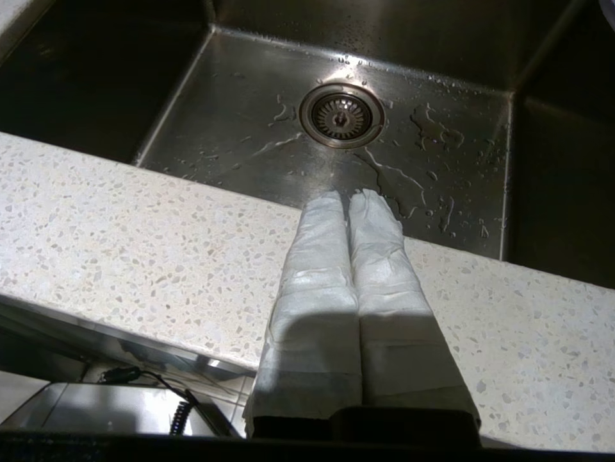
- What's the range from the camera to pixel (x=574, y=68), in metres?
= 0.460
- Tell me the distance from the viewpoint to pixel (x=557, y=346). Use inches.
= 8.7
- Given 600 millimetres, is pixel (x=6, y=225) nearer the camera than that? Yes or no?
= Yes.
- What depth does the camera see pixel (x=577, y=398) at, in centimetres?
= 20.8
